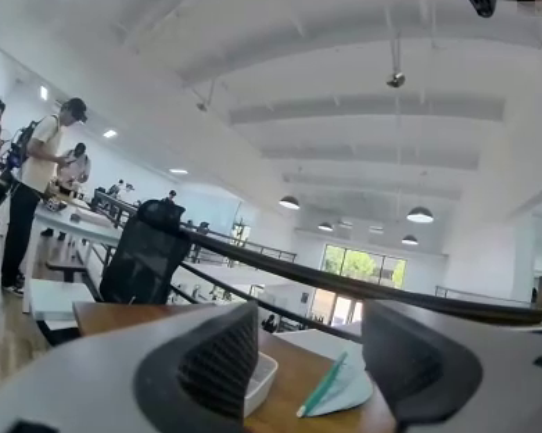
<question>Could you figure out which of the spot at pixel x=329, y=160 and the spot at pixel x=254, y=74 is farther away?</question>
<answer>the spot at pixel x=329, y=160</answer>
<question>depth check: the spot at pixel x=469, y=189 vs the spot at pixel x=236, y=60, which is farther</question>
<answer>the spot at pixel x=469, y=189</answer>
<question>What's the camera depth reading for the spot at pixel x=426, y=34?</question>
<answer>around 132 cm</answer>
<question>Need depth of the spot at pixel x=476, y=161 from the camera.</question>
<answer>around 287 cm</answer>
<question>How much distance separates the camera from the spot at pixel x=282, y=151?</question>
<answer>around 525 cm</answer>
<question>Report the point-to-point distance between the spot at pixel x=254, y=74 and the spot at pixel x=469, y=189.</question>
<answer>around 509 cm</answer>
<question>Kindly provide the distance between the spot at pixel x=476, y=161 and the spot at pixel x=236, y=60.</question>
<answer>around 490 cm</answer>
